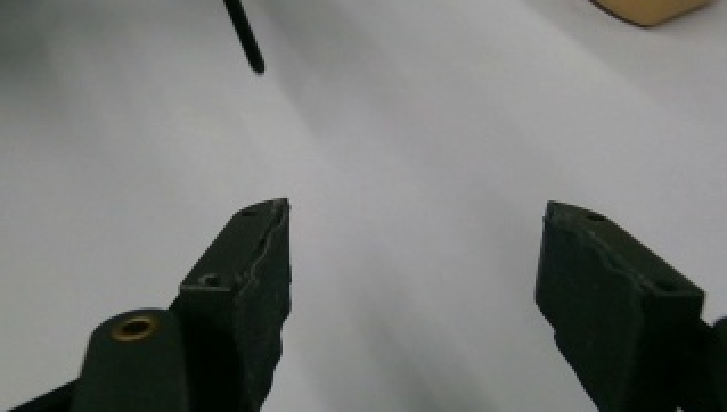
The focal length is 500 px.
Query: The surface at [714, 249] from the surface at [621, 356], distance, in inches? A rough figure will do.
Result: Roughly 5 inches.
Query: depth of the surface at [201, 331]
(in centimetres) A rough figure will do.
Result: Roughly 7 centimetres.
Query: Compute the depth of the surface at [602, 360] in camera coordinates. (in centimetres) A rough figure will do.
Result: Roughly 8 centimetres.
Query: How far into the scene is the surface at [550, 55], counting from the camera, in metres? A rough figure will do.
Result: Roughly 0.23 metres.
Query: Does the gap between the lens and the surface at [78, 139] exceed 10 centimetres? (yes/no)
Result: Yes.
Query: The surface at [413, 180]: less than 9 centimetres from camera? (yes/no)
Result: No.
